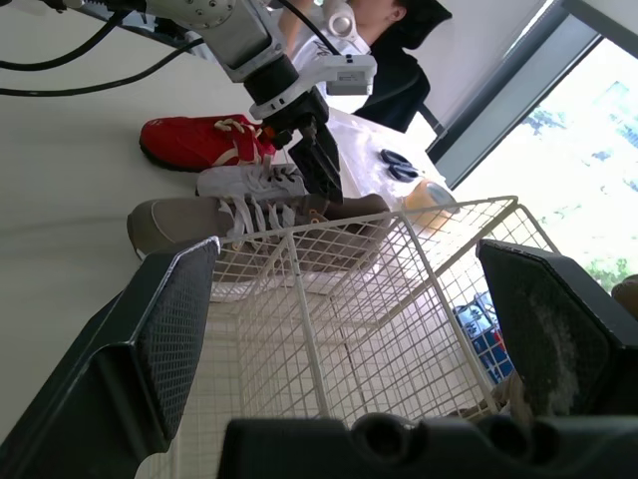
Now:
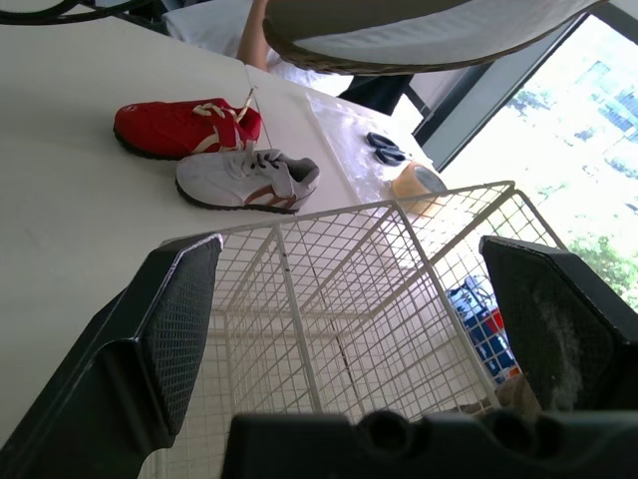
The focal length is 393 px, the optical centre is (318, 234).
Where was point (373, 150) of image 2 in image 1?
[386, 166]
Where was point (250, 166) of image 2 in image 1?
[267, 179]
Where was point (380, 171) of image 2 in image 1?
[393, 187]
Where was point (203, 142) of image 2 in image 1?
[223, 155]
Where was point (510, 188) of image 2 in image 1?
[514, 202]
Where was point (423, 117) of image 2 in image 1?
[436, 134]
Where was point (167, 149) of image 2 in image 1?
[189, 161]
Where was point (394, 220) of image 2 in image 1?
[400, 230]
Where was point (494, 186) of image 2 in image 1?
[498, 200]
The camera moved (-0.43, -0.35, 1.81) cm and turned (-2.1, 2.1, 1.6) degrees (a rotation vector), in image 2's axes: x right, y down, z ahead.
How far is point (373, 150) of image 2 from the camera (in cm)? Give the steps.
Match in image 1: (386, 166)
Lens distortion: small
Corrected for the turn = (386, 166) rotated by (2.1, -2.1, -1.6) degrees = (370, 150)
Shift in x = 370 - 373 = -3 px, too small to triangulate
Estimated depth ≈ 73.6 cm
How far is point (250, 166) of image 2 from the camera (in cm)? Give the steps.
Match in image 1: (267, 179)
Lens distortion: small
Corrected for the turn = (267, 179) rotated by (2.1, -2.1, -1.6) degrees = (250, 166)
Shift in x = 250 - 250 = 0 px, too small to triangulate
Estimated depth ≈ 43.6 cm
